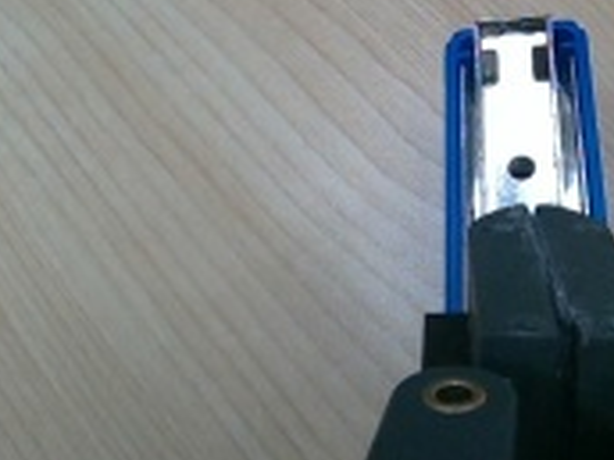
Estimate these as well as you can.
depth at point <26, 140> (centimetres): 21
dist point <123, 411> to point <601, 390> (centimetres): 11
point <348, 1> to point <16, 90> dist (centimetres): 9
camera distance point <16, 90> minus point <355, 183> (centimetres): 4
